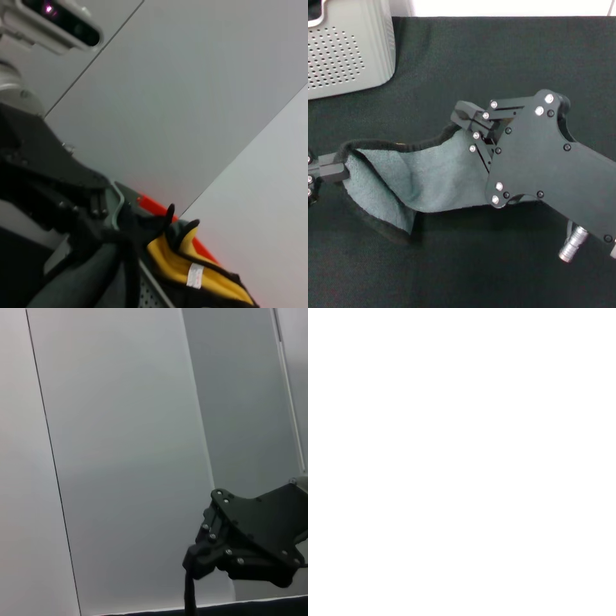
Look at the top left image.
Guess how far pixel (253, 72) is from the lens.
749 mm.

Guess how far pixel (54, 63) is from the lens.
578 mm.

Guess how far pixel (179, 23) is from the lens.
632 mm.

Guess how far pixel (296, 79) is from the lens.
805 mm.

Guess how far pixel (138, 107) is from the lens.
674 mm.

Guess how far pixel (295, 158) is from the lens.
748 mm.

